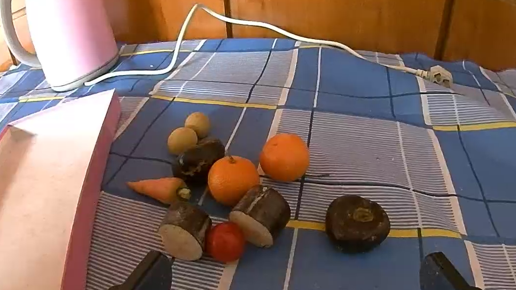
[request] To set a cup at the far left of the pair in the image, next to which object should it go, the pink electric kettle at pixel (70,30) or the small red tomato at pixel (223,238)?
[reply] the pink electric kettle
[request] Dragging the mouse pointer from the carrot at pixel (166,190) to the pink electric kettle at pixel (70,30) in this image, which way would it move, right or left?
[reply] left
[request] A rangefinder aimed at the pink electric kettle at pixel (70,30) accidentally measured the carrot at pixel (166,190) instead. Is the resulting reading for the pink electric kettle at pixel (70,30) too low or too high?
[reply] too low
